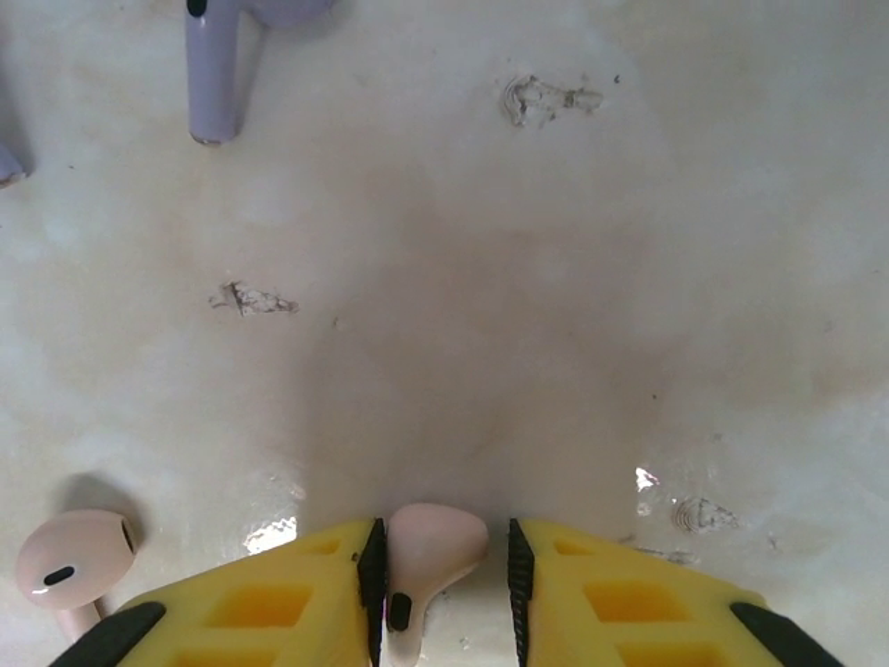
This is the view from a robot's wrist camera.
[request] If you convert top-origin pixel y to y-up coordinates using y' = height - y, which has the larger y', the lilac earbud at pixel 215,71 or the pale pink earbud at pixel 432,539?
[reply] the lilac earbud
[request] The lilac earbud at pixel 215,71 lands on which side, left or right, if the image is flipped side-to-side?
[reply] right
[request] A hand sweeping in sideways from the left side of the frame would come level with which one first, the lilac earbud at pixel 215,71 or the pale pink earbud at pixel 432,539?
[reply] the lilac earbud
